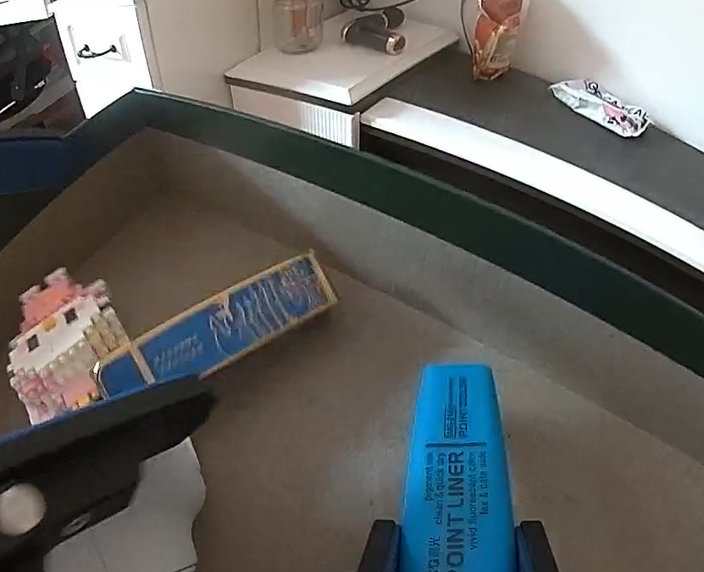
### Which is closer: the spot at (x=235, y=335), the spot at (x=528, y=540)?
spot at (x=528, y=540)

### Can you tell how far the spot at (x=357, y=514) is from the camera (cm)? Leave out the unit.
13.6

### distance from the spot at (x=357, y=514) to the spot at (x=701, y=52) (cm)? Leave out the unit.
101.4

